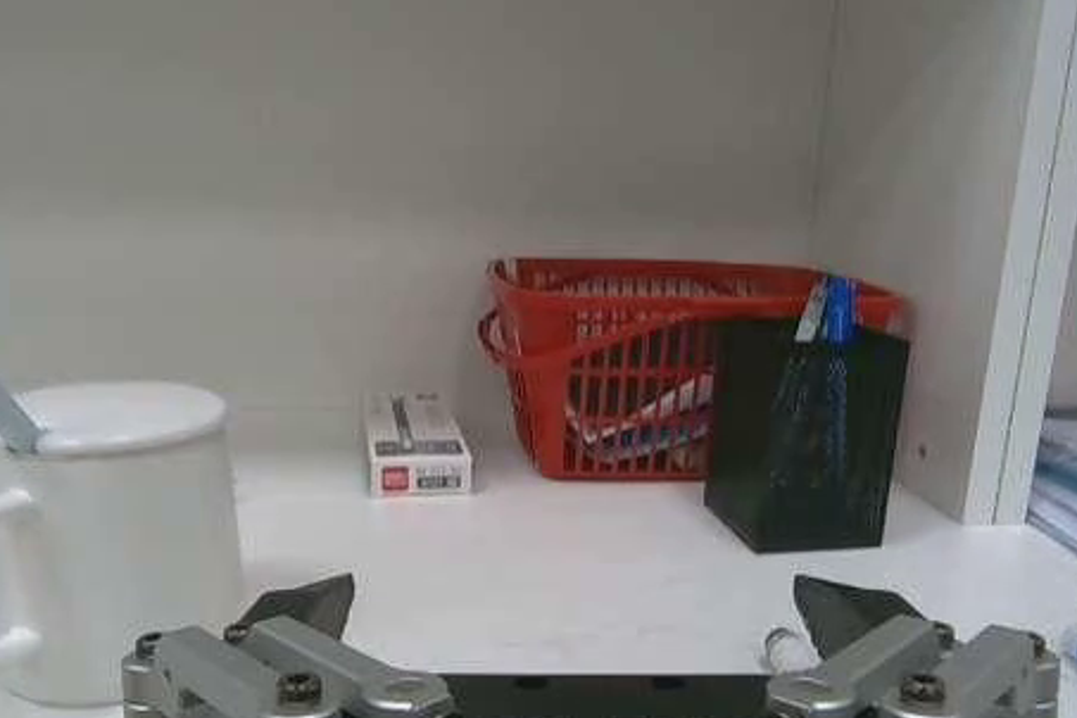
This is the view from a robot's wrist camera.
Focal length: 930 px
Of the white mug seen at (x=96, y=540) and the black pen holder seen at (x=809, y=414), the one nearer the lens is the white mug.
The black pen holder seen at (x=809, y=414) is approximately 9 cm in width.
